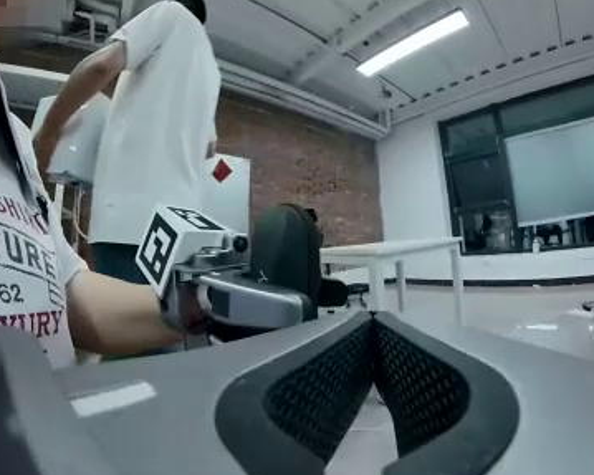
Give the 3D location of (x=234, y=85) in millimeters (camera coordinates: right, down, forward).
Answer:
(-808, -1674, 2603)

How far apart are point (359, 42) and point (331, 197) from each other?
84.26 inches

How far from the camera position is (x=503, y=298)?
209.3 cm

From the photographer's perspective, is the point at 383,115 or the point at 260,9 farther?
the point at 383,115

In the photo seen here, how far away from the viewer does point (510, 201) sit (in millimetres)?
2511

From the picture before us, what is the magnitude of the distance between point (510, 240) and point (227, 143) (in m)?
3.833

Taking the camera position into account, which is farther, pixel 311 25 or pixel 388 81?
pixel 388 81

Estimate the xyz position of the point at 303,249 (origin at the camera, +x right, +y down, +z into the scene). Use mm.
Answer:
(5, 10, 217)

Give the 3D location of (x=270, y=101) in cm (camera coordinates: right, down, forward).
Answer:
(-41.4, -169.1, 296.8)

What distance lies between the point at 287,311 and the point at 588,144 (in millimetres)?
3827

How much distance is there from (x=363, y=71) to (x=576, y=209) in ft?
10.375

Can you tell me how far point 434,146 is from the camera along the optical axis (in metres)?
3.278

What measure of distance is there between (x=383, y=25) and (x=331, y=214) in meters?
2.526

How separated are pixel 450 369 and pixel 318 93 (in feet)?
12.638

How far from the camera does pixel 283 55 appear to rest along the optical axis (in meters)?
2.522

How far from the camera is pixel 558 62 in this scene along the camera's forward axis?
1412mm

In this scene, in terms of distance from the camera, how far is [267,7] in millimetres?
1827

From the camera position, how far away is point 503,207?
261.0cm

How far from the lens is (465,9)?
138.7 cm

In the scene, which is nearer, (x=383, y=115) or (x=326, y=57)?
(x=326, y=57)

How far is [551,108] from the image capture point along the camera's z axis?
72.05 inches
